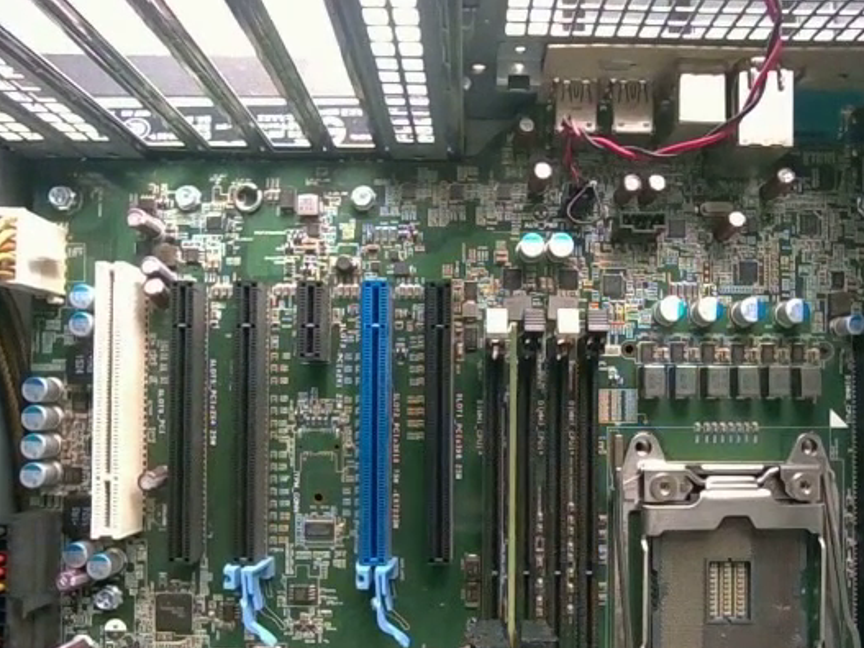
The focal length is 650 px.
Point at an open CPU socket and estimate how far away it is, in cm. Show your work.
Position in the image: (727, 586)
Edges: (641, 587), (840, 587)
Size in the image = 840 - 641 = 199 px
Actual size: about 6.7 cm
Depth = focal length * actual size / size in the image = 650 * 6.7 / 199 = 21.9 cm
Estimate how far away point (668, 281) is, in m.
0.22
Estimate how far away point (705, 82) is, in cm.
18.9
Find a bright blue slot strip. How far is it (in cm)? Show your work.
Position in the image: (374, 420)
Edges: (365, 279), (383, 633)
Size in the image = sqrt((383 - 365)^2 + (633 - 279)^2) = 354 px
Actual size: about 11.1 cm
Depth = focal length * actual size / size in the image = 650 * 11.1 / 354 = 20.4 cm
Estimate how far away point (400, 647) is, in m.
0.21
